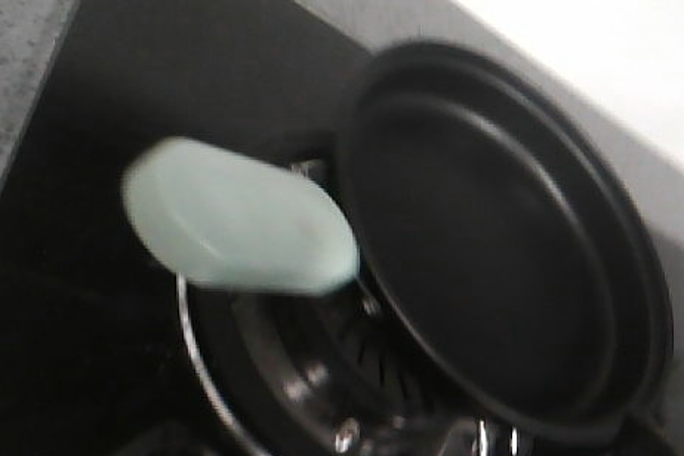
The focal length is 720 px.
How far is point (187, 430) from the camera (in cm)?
24.6
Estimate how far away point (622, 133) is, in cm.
57.1
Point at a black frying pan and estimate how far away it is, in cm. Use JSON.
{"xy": [505, 245], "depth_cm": 29.5}
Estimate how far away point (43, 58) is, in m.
0.275
